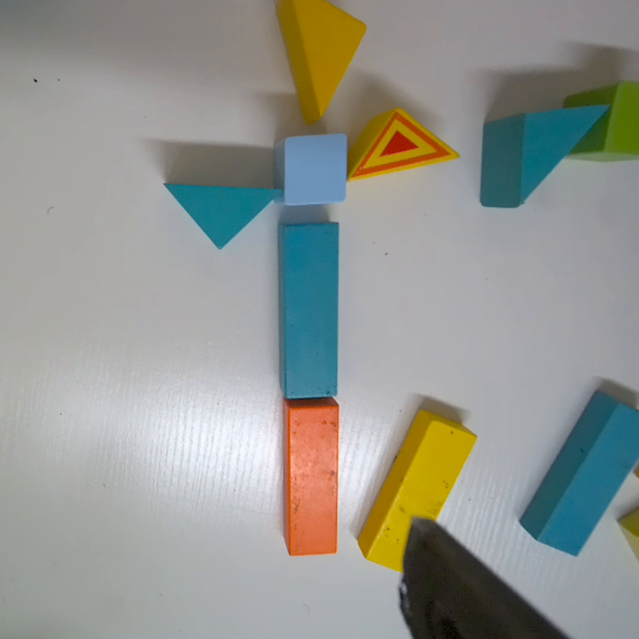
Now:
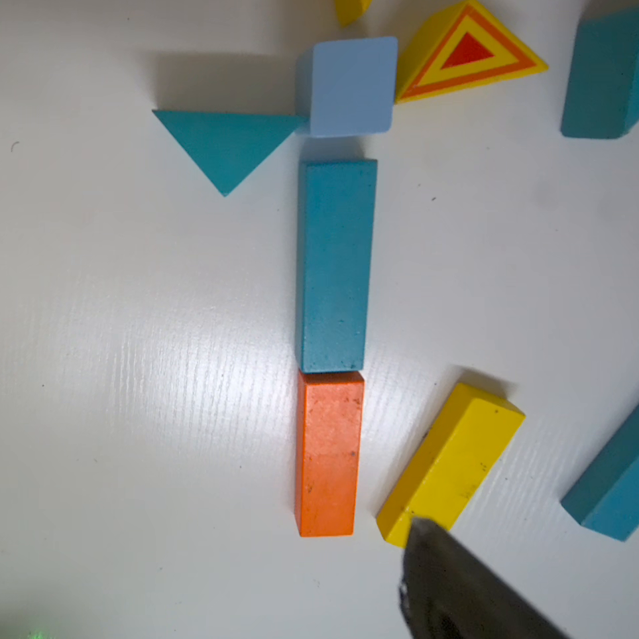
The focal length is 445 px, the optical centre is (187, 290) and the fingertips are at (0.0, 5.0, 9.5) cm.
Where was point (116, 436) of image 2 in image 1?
[122, 462]
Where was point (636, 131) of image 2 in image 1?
[529, 202]
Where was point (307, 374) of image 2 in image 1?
[290, 400]
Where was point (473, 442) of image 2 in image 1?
[434, 461]
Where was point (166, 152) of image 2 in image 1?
[170, 219]
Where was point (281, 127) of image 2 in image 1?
[263, 197]
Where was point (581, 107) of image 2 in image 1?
[490, 184]
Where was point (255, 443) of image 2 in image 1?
[247, 467]
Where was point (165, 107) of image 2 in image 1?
[172, 181]
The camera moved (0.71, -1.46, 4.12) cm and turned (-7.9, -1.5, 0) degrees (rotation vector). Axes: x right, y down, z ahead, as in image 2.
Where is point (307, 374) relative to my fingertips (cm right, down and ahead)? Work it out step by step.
Same point in image 1: (290, 400)
Lens distortion: small, but non-square pixels can throw off triangulation
Depth ~ 21.8 cm
Right of the camera ~ 5.9 cm
Down from the camera ~ 3.9 cm
Offset = (right, down, depth) - fingertips = (5.9, 3.9, 21.8) - (0.0, 5.0, 9.5) = (5.9, -1.1, 12.3) cm
Between the fingers? no
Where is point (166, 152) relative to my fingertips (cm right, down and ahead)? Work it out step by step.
Same point in image 1: (170, 219)
Lens distortion: small, but non-square pixels can throw off triangulation
Depth ~ 19.5 cm
Right of the camera ~ -0.9 cm
Down from the camera ~ -5.7 cm
Offset = (right, down, depth) - fingertips = (-0.9, -5.7, 19.5) - (0.0, 5.0, 9.5) = (-0.9, -10.7, 10.0) cm
Between the fingers? no
